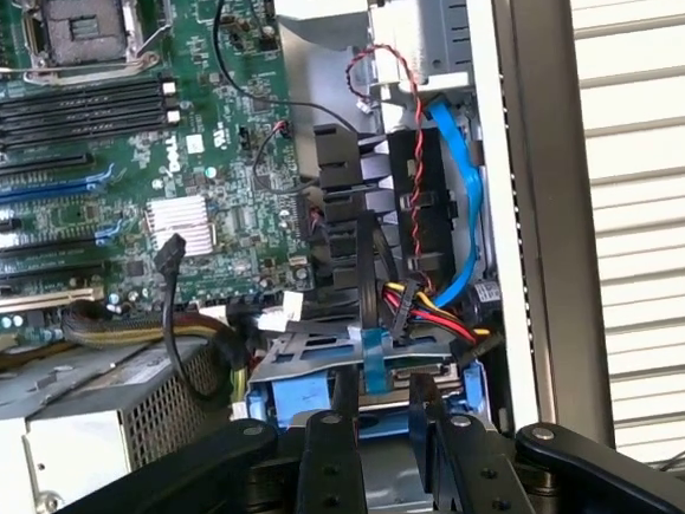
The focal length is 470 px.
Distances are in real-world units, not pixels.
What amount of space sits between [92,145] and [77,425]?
225 mm

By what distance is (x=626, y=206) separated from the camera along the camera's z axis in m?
0.376

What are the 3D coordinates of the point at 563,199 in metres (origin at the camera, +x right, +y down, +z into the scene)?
(0.097, -0.025, 0.202)

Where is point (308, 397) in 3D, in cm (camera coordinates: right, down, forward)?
(-1.6, 6.8, 22.5)

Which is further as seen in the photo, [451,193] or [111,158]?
[111,158]

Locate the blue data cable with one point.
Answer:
(473, 196)

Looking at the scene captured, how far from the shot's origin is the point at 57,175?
359 millimetres

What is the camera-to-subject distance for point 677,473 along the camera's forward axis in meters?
0.381

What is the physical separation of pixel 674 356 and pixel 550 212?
284 mm

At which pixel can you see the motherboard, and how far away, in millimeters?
(150, 148), 358 millimeters

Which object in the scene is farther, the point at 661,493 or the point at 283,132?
the point at 283,132

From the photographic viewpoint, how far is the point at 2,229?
0.358 metres

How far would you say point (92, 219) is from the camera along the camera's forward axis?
14.27 inches

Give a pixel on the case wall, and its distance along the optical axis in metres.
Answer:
(528, 207), 0.203 metres

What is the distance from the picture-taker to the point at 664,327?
0.384 meters

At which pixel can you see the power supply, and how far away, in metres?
(79, 424), 0.219 metres

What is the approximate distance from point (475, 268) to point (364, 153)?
0.096 m

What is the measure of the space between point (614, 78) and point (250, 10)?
291mm

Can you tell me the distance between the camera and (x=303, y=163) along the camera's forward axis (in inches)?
14.30

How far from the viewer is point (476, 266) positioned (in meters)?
0.243

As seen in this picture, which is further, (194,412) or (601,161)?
(601,161)
